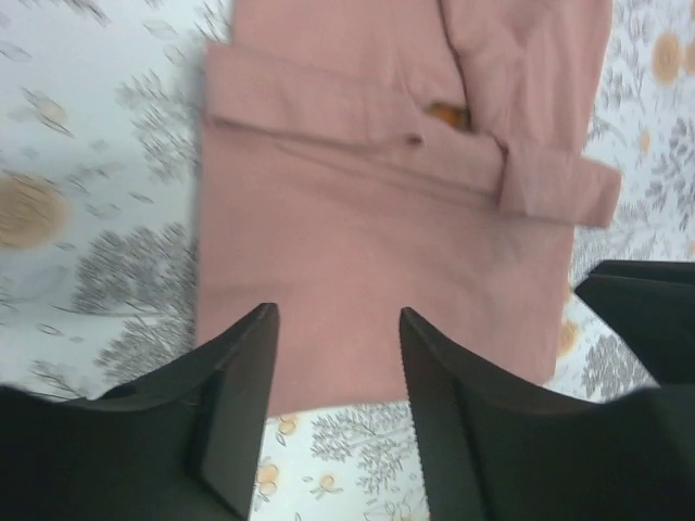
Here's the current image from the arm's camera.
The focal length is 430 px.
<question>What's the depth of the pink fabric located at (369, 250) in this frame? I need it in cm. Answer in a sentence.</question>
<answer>The pink fabric located at (369, 250) lies at roughly 23.6 centimetres from the camera.</answer>
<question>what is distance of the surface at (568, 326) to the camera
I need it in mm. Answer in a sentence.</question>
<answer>The surface at (568, 326) lies at roughly 347 millimetres from the camera.</answer>
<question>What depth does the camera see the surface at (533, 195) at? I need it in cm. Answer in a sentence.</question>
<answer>The estimated depth of the surface at (533, 195) from the camera is 26.3 centimetres.</answer>
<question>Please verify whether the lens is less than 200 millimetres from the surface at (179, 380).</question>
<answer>Yep</answer>
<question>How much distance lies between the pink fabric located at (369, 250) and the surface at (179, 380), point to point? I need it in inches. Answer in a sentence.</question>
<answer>Measured in 3D, the distance from the pink fabric located at (369, 250) to the surface at (179, 380) is 6.5 inches.</answer>
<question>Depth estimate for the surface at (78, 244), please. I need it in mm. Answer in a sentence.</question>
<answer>In this image, the depth of the surface at (78, 244) is roughly 181 millimetres.</answer>
